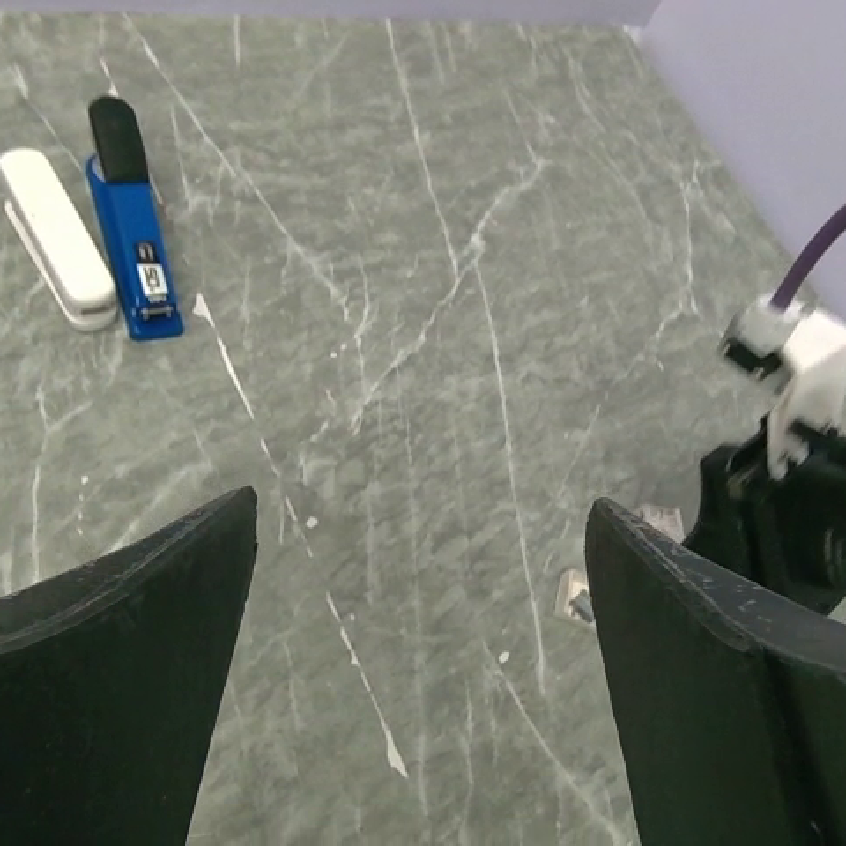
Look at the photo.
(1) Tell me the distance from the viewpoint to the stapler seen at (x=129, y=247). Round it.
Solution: In this image, the depth of the stapler seen at (x=129, y=247) is roughly 41 cm.
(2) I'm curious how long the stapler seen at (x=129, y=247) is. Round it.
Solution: Measured end to end, the stapler seen at (x=129, y=247) is approximately 15 cm.
